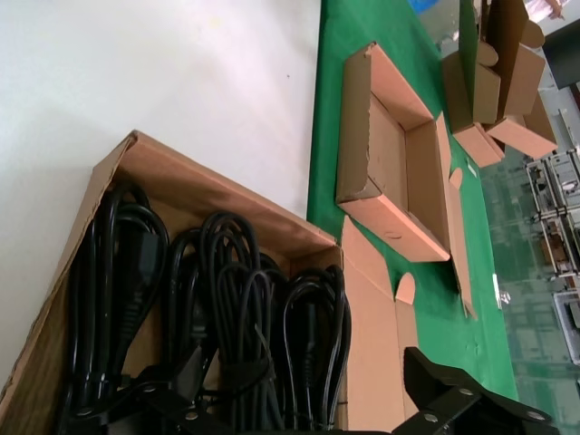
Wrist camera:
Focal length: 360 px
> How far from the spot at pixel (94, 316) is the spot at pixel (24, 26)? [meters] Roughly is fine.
0.18 meters.
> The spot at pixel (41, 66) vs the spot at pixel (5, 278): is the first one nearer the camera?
Nope.
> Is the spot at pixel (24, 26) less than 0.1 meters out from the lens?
Nope.
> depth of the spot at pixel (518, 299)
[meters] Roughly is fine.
3.22 meters.
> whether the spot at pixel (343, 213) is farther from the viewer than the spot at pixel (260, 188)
Yep.
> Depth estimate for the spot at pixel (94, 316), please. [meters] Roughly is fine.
0.17 meters.
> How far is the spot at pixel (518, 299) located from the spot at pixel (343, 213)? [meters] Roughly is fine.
3.55 meters.
